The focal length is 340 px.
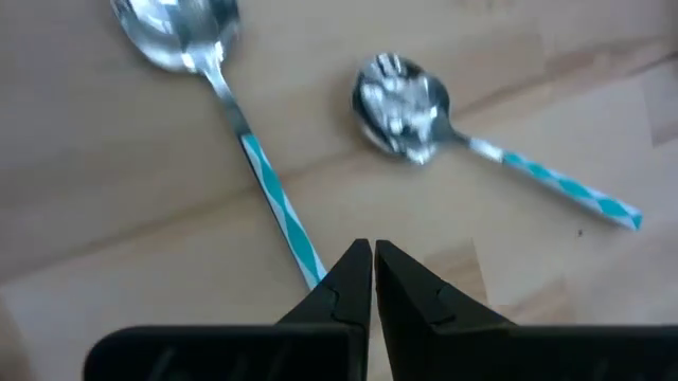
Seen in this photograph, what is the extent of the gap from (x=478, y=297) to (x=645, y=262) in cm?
12.3

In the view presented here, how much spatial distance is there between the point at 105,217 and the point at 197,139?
0.129 ft

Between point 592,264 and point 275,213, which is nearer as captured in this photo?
point 275,213

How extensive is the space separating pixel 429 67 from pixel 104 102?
122 mm

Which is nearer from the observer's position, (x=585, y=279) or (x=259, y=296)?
(x=259, y=296)

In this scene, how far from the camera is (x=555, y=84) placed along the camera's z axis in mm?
169

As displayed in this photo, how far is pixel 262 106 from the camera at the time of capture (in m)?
0.126

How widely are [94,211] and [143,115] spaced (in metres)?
0.035

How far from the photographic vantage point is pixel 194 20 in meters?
0.112

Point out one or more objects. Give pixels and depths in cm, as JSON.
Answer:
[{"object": "striped-handled spoon", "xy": [249, 148], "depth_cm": 12.0}]

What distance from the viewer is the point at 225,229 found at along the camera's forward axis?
0.125 m

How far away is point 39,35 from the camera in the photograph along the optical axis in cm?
10.3

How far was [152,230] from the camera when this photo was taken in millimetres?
117

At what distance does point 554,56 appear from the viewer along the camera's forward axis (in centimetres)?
16.8

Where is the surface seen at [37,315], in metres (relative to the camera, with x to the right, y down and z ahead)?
(-0.098, 0.039, 0.109)

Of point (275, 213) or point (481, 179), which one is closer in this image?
point (275, 213)

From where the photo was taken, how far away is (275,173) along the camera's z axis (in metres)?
0.129

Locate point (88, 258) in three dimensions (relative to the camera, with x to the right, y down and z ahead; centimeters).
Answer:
(-8.4, 2.1, 11.2)
